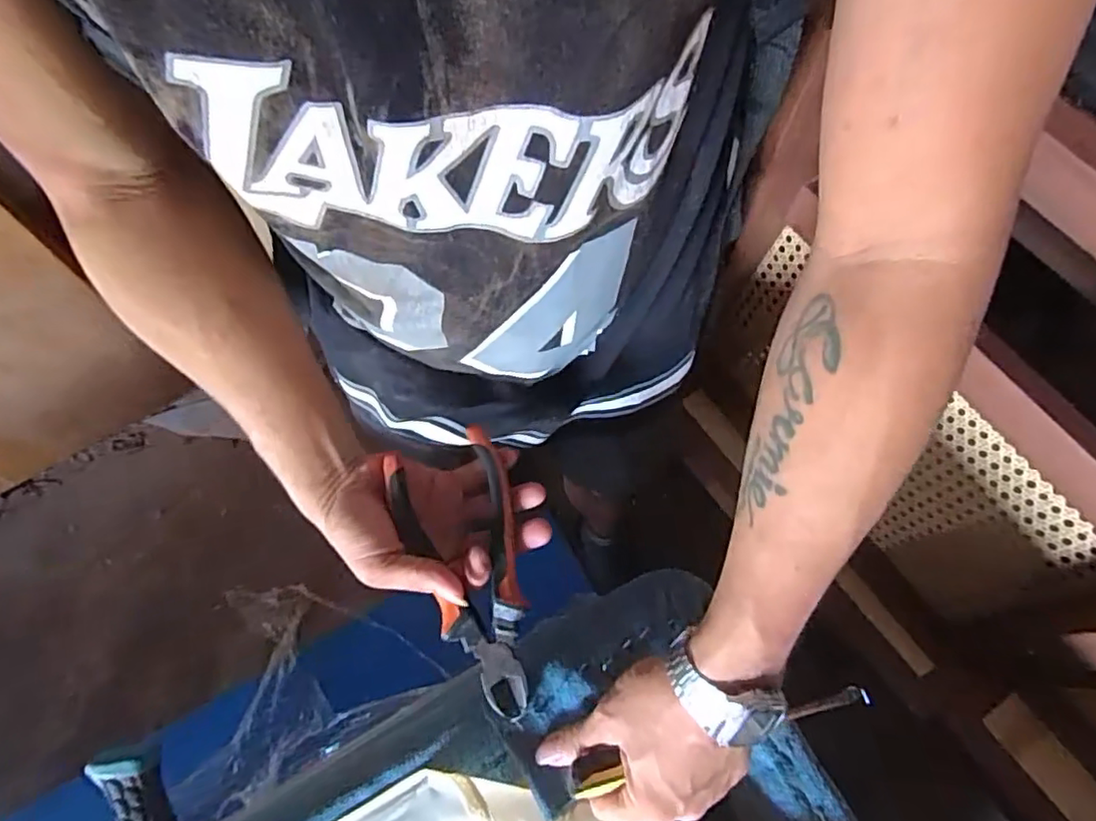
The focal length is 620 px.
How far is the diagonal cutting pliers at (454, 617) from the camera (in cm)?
37.9
